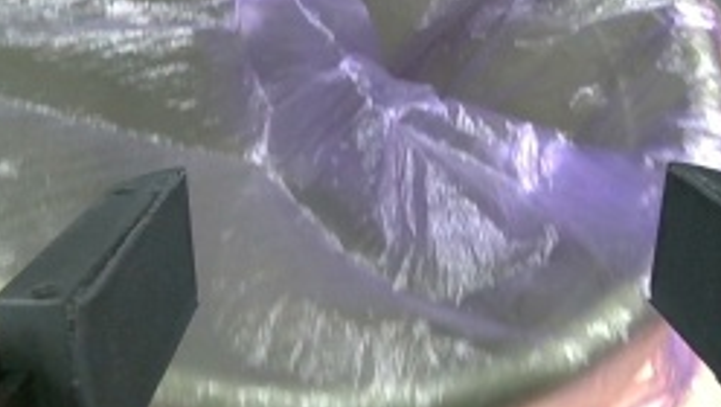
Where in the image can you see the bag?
[332,91]

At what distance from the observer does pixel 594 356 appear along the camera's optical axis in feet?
0.44

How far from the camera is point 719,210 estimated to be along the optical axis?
0.268 feet

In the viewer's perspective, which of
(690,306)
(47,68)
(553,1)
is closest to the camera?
(690,306)

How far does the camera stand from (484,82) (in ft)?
0.72

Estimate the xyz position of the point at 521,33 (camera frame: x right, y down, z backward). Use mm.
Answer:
(54, -57, -207)

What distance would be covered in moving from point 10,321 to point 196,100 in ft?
0.38

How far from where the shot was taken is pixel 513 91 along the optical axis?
212 millimetres

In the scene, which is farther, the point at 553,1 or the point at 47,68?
the point at 553,1

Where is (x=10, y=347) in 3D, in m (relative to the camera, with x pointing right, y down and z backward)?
(-0.034, 0.014, -0.063)

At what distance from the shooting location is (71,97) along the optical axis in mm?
164

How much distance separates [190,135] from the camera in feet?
0.56

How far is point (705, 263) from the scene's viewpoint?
0.09 metres

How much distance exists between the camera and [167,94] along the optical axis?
0.559ft

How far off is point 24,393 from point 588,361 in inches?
4.20

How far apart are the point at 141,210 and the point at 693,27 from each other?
15.8 cm

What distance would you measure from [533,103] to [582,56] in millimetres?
23

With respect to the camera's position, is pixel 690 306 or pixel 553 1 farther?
pixel 553 1
